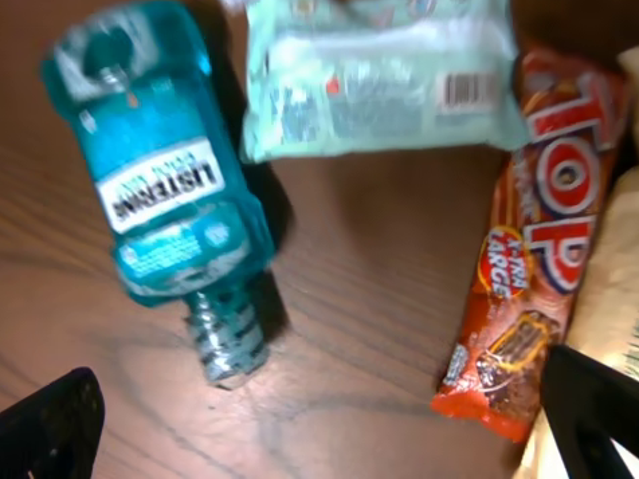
If the pale green soft plastic packet at [379, 74] started tipping sideways toward the bottle at [125, 70], which side of the pale green soft plastic packet at [379, 74], left or right as the camera sees it, would need a brace? -> Left.
Which way should a wrist camera swing, right or left, to re-center its view from the bottle at [125, 70] to the pale green soft plastic packet at [379, 74]? -> Right.
